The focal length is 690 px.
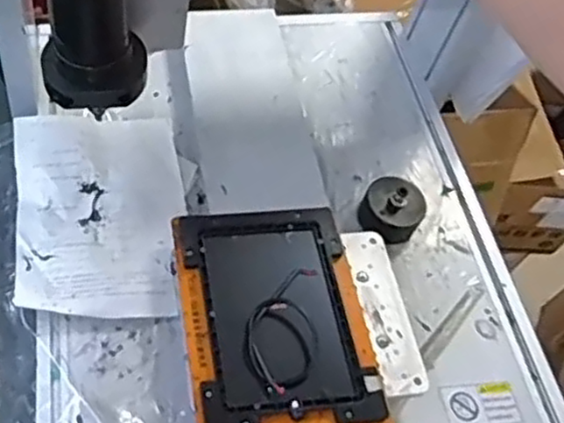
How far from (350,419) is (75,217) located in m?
0.306

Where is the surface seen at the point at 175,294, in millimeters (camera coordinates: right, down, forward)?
(-100, 76, 648)

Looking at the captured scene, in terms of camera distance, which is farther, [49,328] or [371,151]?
[371,151]

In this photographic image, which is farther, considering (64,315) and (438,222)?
(438,222)

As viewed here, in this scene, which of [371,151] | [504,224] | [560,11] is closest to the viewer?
[560,11]

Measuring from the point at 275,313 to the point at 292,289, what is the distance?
0.090 feet

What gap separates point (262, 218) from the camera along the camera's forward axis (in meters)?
0.666

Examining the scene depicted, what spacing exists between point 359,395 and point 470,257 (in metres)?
0.230

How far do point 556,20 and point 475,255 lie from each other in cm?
48.4

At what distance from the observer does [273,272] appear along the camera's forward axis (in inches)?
24.93

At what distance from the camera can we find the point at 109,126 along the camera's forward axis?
727 millimetres

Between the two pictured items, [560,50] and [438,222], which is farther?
[438,222]

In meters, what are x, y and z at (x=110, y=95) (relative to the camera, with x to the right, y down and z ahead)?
(-0.129, -0.087, 0.506)

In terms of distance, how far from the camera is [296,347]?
60.4 cm

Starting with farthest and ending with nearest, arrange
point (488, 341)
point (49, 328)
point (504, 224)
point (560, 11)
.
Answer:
point (504, 224), point (488, 341), point (49, 328), point (560, 11)

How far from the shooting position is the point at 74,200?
0.676m

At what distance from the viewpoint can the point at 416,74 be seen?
0.883 metres

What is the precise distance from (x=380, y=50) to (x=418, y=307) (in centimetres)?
34.9

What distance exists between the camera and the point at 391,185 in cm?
72.9

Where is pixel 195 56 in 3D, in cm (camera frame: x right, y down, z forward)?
(-10.0, -18.1, 79.3)

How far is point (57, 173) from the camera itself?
2.230 feet

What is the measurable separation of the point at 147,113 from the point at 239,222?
19.9 cm

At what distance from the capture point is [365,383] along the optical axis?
0.601m
